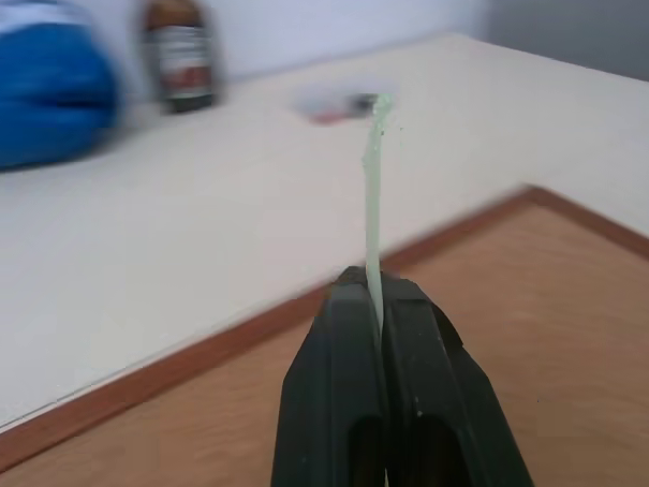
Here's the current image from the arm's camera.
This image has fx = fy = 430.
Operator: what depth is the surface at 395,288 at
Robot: 0.08 meters.
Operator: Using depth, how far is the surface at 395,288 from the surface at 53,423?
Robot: 0.18 meters.
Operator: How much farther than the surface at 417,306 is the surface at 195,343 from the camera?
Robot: 0.14 meters.
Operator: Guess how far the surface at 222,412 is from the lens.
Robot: 0.19 meters.
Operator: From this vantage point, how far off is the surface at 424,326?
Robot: 0.07 meters.
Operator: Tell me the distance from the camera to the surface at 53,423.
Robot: 0.18 meters.
